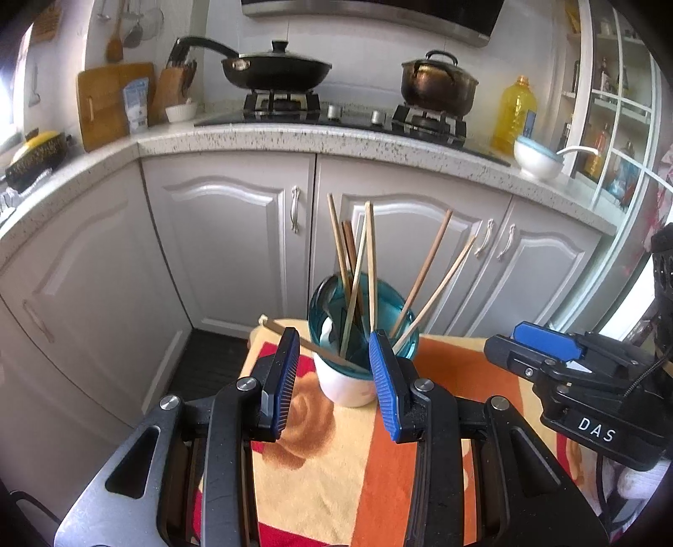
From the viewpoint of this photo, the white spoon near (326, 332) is 25.1 cm away.
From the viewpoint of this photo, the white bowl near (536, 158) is 41.5 cm away.
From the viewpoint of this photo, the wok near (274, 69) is 47.2 cm away.
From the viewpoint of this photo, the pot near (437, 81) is 48.3 cm away.
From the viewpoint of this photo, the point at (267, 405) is 7.2 cm away.
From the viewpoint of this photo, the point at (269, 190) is 51.4 cm away.
